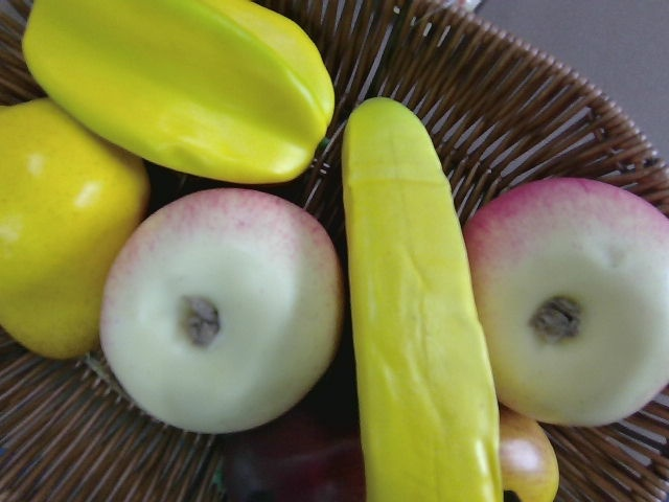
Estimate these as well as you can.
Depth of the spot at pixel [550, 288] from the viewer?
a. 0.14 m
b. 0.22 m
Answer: a
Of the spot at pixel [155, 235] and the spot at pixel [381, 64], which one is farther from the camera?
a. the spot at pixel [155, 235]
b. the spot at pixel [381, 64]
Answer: b
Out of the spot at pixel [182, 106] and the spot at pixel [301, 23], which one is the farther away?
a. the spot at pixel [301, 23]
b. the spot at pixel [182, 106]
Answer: a
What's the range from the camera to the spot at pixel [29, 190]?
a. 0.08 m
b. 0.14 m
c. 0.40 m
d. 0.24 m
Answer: b
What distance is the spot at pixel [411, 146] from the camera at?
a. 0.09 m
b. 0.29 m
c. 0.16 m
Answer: c
